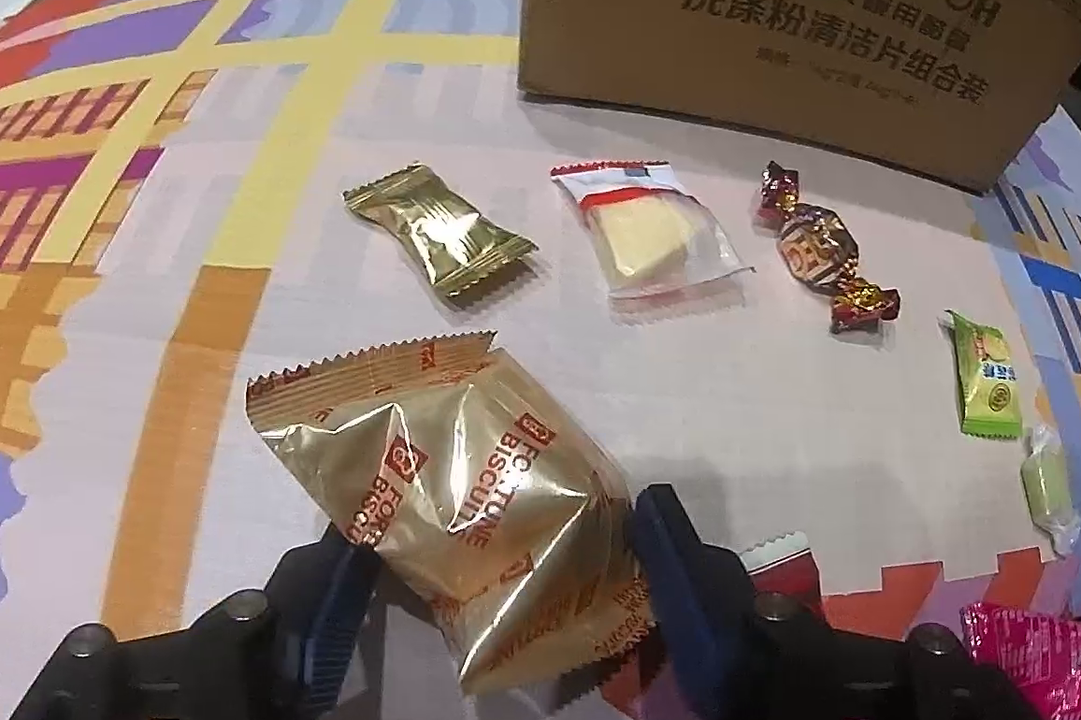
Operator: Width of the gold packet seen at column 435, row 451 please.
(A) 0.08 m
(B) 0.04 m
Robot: (B) 0.04 m
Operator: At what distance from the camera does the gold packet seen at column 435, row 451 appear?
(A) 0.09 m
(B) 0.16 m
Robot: (A) 0.09 m
